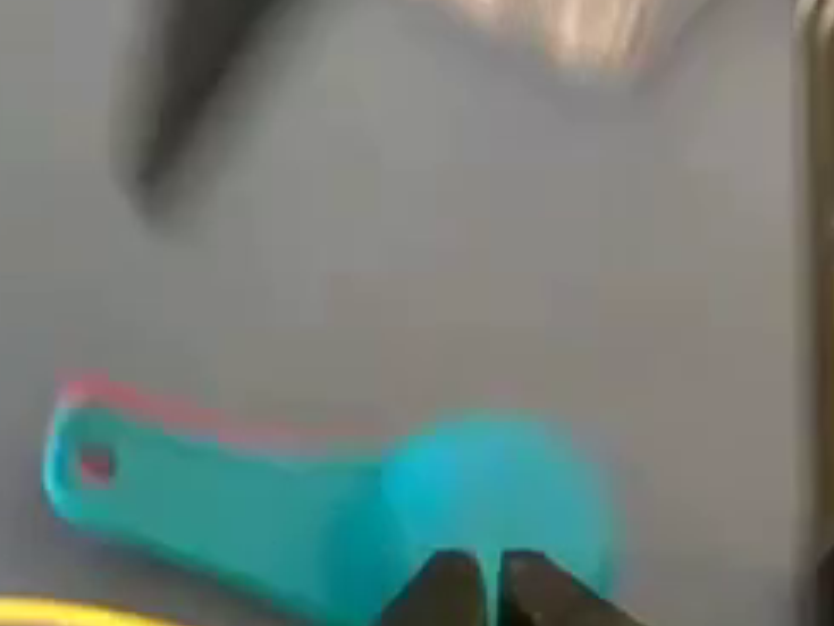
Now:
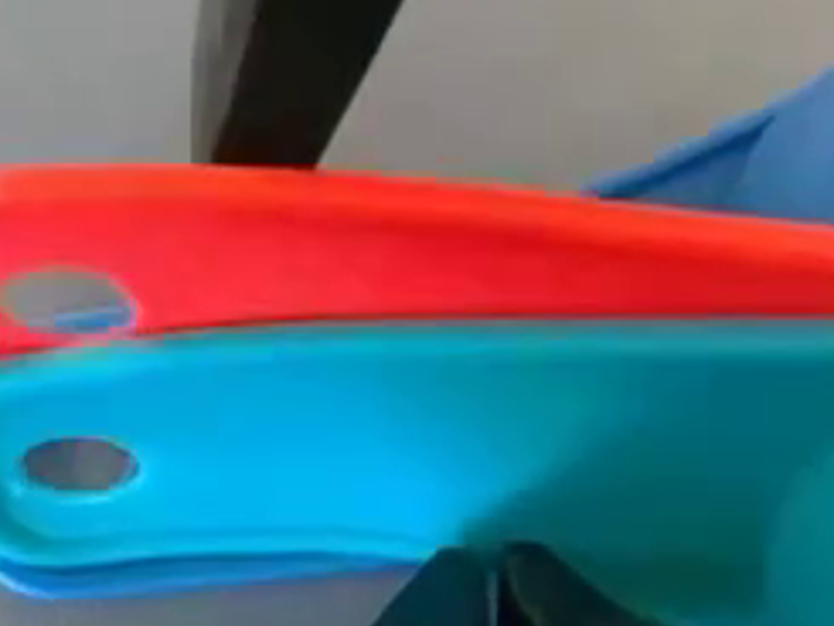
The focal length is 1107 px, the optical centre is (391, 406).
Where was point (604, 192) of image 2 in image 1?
[283, 445]
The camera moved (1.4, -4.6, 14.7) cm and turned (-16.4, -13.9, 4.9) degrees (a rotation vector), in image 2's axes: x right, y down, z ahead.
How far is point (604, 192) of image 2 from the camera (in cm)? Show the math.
In image 1: (283, 445)
Lens distortion: small
Without the rotation = (283, 445) rotated by (16.4, 13.9, -4.9) degrees = (545, 118)
Disparity in y = 118 - 192 = -74 px
Pixels from centre = 118 - 406 = -288 px
Depth = (focal length * move down - pixels from centre * move ahead) / disparity = (1107 * (-4.6) - (-288) * 14.7) / (-74) = (-5092.2 - (-4233.6)) / (-74) = -858.6 / (-74) = 11.6 cm
